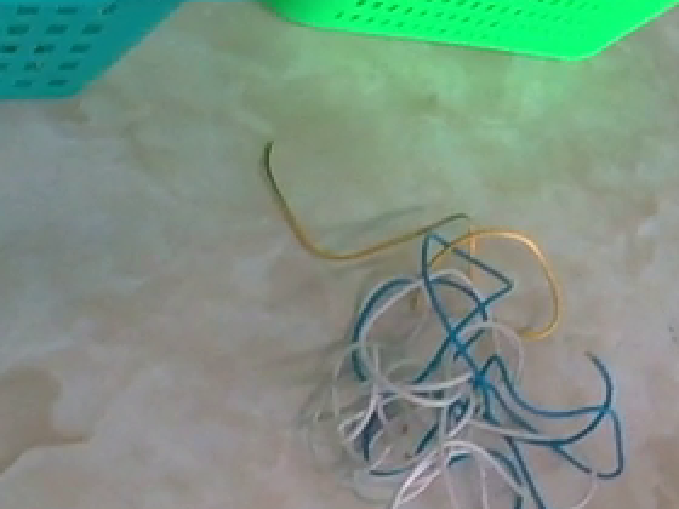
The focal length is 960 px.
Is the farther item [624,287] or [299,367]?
[624,287]

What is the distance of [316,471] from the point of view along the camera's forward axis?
1.000 ft

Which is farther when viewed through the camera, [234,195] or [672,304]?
[672,304]

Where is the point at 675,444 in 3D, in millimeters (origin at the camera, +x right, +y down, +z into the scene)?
(131, 74, 374)

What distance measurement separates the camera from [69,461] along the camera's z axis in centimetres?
27.4

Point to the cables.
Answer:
(466,410)

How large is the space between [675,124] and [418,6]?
6.93 inches

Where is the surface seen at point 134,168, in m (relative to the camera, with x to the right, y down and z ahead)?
(-0.070, -0.030, 0.328)

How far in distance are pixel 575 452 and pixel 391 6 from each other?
0.607 feet

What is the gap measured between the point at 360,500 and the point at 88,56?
0.529 feet

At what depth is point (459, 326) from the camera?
33.9cm

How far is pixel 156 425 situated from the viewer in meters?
0.290

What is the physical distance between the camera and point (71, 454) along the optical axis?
276mm

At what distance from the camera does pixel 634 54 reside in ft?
1.613

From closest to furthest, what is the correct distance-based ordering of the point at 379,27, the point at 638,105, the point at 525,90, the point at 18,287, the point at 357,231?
the point at 18,287 → the point at 357,231 → the point at 379,27 → the point at 525,90 → the point at 638,105

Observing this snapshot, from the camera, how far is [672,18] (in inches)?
20.71

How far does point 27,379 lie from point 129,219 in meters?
0.064

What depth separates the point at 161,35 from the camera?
1.180 feet
